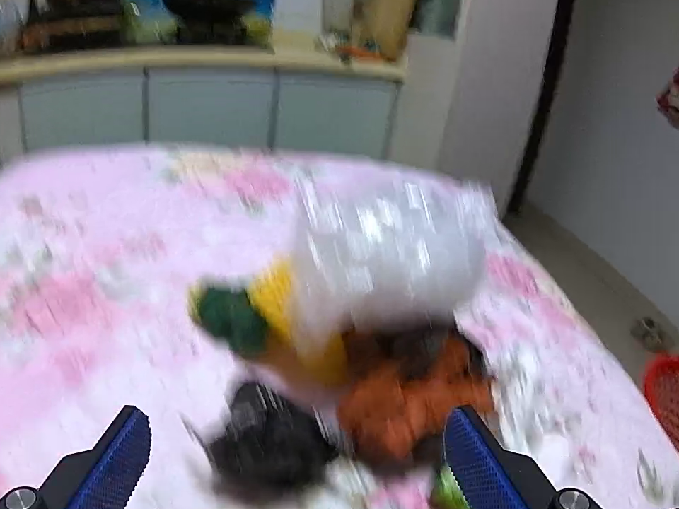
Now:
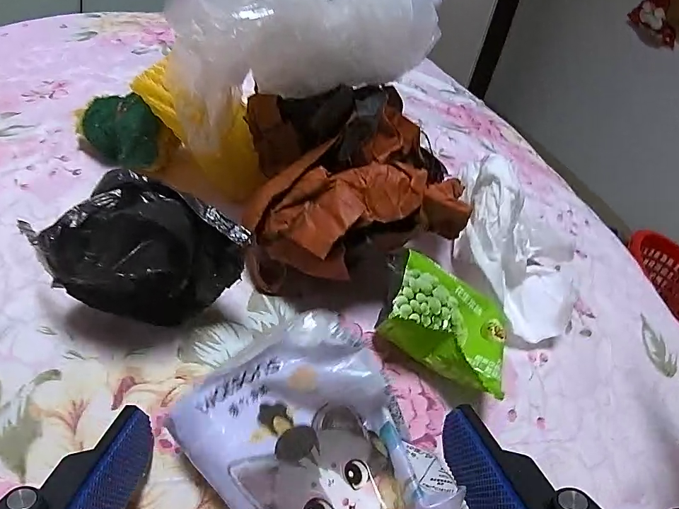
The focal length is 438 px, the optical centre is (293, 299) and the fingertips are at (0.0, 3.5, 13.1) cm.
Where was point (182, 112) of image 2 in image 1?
[295, 330]
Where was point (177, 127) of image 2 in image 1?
[286, 333]
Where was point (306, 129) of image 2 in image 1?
[386, 347]
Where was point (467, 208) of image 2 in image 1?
[499, 406]
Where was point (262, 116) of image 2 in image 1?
[354, 336]
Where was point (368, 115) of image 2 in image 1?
[433, 351]
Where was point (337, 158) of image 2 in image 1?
[409, 372]
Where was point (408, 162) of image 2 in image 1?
[460, 377]
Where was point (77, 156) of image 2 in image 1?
[192, 335]
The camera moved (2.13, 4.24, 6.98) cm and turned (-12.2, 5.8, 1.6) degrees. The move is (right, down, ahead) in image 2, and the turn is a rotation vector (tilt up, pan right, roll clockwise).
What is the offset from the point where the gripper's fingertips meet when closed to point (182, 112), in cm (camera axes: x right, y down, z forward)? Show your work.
Match in image 1: (295, 330)
Lens distortion: too large to triangulate
Depth by eye ≈ 15.9 cm
Right of the camera ≈ -4.4 cm
Down from the camera ≈ -7.4 cm
From the fingertips = (right, down, depth) − fingertips = (-4.4, -7.4, 15.9) − (0.0, 3.5, 13.1) = (-4.4, -10.9, 2.8) cm
Between the fingers? no
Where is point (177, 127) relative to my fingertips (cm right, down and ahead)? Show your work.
Match in image 1: (286, 333)
Lens distortion: too large to triangulate
Depth by eye ≈ 17.2 cm
Right of the camera ≈ -5.0 cm
Down from the camera ≈ -7.3 cm
From the fingertips = (right, down, depth) − fingertips = (-5.0, -7.3, 17.2) − (0.0, 3.5, 13.1) = (-5.0, -10.8, 4.1) cm
Between the fingers? no
